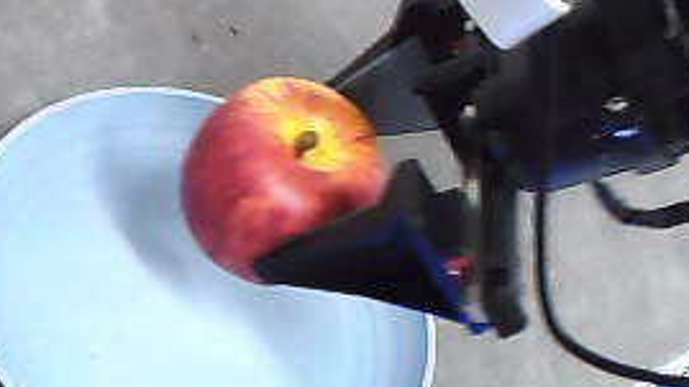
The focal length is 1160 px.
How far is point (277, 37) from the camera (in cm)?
58.5
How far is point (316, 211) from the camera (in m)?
0.398
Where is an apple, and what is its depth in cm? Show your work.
Location: (283, 160)
Edge pixels: (188, 223), (360, 111)
Size in the image = √((360 − 188)² + (223 − 111)²) = 205 px
True size ≈ 7.4 cm
Depth = focal length × true size / size in the image = 1160 × 7.4 / 205 = 41.9 cm
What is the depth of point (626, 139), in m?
0.360
